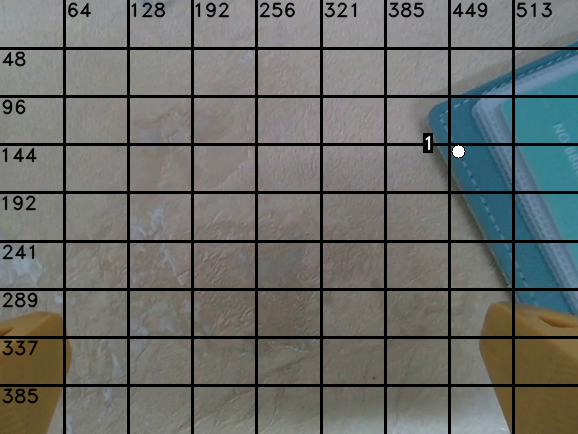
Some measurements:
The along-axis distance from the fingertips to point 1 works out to 4.7 cm.
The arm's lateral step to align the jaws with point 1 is 5.7 cm right.
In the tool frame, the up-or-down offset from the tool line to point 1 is 2.3 cm up.
